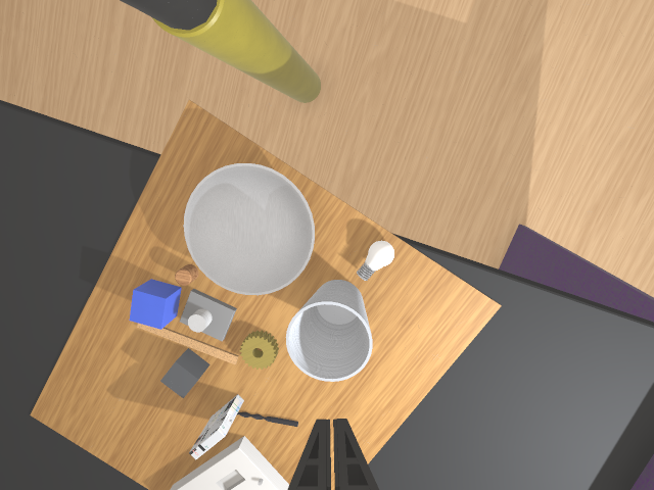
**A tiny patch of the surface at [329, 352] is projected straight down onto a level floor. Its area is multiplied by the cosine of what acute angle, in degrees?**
83 deg

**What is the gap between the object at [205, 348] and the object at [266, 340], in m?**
0.01 meters

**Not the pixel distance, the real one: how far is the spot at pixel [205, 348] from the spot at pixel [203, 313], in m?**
0.06 meters

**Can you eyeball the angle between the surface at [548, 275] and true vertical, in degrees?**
0 deg

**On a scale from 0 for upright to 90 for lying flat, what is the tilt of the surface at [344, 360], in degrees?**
7 deg

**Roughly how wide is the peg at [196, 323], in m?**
0.02 meters

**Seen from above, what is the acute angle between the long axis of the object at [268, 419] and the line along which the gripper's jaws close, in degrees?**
8 deg

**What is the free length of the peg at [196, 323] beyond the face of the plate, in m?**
0.02 meters

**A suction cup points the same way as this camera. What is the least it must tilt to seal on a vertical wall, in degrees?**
75 deg

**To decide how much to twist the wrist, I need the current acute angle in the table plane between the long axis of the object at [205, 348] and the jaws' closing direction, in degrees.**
20 deg

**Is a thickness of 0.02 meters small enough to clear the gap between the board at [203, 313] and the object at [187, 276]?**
no

